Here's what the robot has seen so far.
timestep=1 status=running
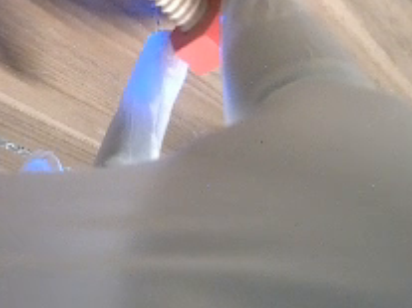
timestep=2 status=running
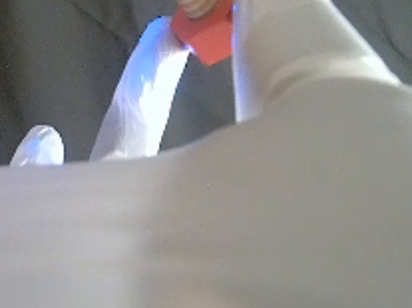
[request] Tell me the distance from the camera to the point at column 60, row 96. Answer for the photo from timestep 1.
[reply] 238 millimetres.
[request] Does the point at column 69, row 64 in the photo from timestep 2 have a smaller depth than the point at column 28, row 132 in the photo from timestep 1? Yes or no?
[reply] No.
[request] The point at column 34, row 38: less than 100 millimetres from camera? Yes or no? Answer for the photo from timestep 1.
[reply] No.
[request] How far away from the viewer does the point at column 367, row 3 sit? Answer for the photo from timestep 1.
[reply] 163 millimetres.
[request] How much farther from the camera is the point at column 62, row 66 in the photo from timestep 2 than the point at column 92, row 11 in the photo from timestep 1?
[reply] 356 millimetres.
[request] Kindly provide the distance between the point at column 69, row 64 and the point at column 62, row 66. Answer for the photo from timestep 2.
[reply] 8 millimetres.
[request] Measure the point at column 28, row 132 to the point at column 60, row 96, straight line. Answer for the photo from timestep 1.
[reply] 75 millimetres.
